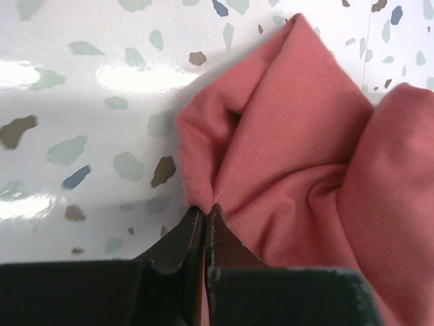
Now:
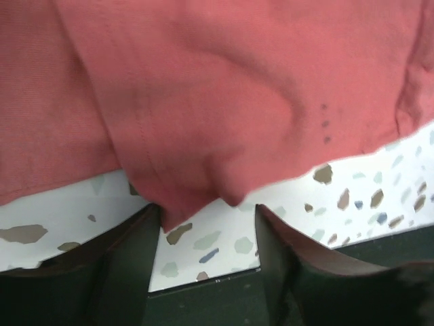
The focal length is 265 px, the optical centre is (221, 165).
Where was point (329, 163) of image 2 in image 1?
out of view
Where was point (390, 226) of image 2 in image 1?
out of view
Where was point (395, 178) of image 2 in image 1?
out of view
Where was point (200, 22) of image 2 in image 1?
out of view
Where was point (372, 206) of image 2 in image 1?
out of view
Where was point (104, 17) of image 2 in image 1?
out of view
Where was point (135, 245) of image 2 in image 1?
on the gripper
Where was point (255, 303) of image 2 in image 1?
out of view
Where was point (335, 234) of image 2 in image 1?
out of view
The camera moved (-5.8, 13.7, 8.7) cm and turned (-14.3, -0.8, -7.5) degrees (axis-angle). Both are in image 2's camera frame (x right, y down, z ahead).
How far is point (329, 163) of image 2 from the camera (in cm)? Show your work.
In image 1: out of view, so can't triangulate
Estimated depth ≈ 18.5 cm
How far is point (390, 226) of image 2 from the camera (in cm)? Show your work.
In image 1: out of view, so can't triangulate
Estimated depth ≈ 26.1 cm
